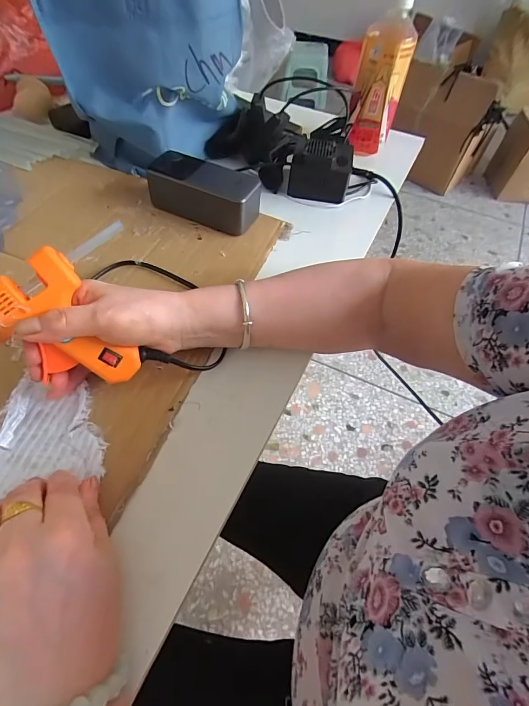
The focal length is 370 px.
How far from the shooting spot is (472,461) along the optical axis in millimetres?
222

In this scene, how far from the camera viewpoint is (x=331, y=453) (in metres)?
1.14

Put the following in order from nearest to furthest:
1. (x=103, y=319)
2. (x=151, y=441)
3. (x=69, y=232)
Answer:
1. (x=103, y=319)
2. (x=151, y=441)
3. (x=69, y=232)

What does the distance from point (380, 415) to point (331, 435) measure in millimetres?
180

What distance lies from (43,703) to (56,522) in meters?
0.08

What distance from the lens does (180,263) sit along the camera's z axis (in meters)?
0.41

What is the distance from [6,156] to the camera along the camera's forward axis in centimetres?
50.6

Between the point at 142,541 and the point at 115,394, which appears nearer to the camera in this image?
the point at 142,541

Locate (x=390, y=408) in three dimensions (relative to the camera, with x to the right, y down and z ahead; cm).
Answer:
(40.4, 17.8, 122.6)

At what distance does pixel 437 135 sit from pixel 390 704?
206.2 cm

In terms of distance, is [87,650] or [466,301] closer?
[87,650]

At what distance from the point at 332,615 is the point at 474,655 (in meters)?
0.15

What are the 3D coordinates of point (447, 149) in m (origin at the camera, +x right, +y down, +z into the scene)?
(0.849, -0.947, 1.741)

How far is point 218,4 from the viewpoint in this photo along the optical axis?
36.8 centimetres

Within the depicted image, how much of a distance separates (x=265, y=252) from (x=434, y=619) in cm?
36.1

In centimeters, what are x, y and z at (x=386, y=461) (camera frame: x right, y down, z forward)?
(35.8, 31.8, 112.8)

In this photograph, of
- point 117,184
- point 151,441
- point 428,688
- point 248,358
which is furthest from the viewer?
point 117,184

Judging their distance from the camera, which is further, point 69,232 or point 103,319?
point 69,232

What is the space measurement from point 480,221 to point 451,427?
6.596 ft

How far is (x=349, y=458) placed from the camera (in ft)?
3.71

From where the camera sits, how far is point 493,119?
68.83 inches

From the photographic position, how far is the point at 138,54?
386 millimetres

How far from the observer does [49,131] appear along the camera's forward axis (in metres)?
0.53
